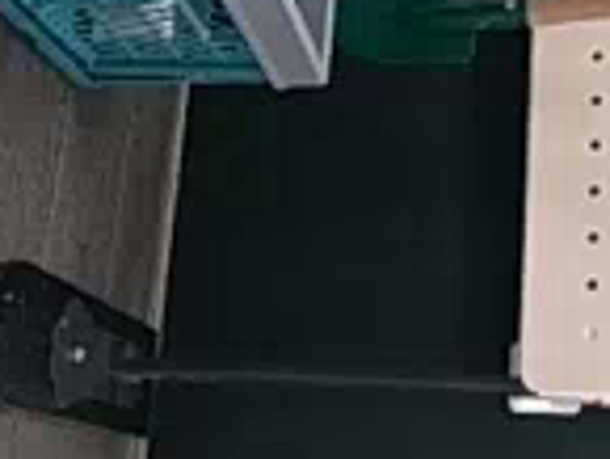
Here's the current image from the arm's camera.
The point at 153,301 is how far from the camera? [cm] 66.5 cm
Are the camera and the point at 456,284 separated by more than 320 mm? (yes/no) Yes
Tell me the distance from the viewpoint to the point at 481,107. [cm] 63.8 cm
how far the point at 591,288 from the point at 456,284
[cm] 10.6 cm
